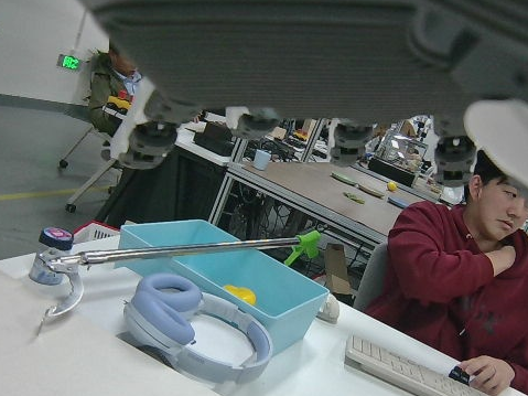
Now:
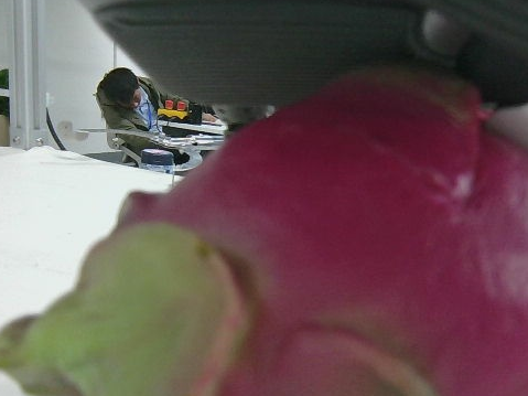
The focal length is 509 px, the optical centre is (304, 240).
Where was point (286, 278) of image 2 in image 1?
out of view
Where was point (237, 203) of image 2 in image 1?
out of view
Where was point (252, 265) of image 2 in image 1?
out of view
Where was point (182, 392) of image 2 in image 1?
out of view
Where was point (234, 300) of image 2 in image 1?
out of view
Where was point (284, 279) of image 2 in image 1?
out of view
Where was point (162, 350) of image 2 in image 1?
out of view
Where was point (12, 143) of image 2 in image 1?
out of view
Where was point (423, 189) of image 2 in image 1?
out of view
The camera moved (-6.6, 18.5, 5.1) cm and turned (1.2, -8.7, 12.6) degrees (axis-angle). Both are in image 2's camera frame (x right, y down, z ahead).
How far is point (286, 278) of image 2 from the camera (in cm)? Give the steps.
In image 1: out of view, so can't triangulate
Depth: about 6.1 cm
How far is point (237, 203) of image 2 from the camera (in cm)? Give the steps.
In image 1: out of view, so can't triangulate
Depth: about 6.6 cm
